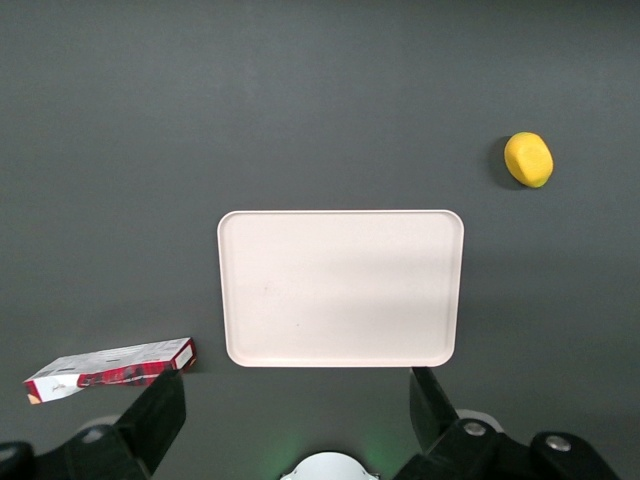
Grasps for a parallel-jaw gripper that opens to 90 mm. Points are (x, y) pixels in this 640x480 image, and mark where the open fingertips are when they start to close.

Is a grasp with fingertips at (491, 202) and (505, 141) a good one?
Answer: No

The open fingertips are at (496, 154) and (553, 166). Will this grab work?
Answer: Yes

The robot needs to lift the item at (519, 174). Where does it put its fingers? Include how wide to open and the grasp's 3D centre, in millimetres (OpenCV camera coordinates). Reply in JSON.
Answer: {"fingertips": [[521, 190], [529, 127]], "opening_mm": 90, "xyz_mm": [296, -125, 565]}

